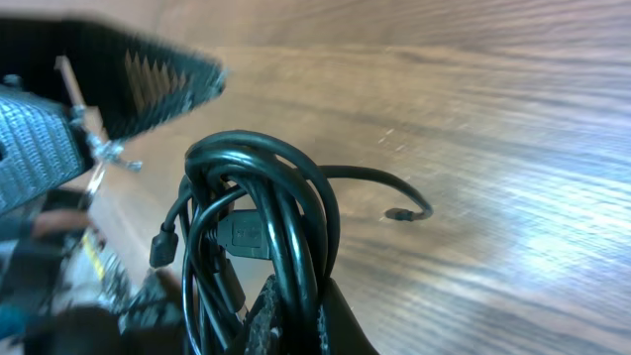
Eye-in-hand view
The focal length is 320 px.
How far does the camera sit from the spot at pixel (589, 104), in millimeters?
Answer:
209 millimeters
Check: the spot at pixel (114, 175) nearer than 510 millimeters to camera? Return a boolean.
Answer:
False
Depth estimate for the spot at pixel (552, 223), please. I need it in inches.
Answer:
8.2 inches
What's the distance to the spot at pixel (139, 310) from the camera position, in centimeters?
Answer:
43.2 centimeters
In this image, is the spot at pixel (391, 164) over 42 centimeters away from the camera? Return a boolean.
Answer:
False
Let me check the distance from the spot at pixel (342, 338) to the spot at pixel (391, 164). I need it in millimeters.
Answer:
240 millimeters
